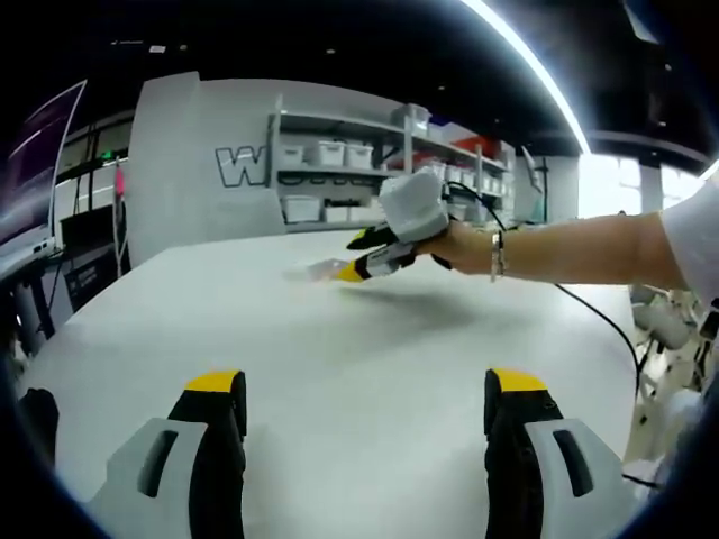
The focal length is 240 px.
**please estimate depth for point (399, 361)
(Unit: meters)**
approx. 0.203 meters

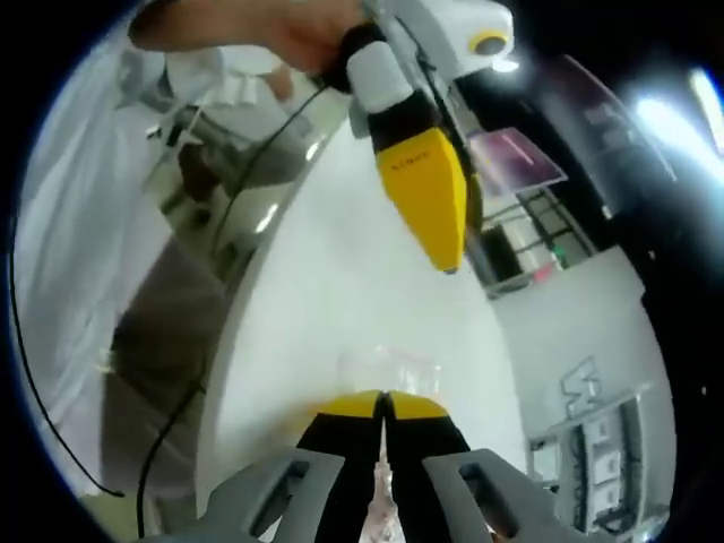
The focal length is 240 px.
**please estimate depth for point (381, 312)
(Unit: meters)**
approx. 0.184 meters

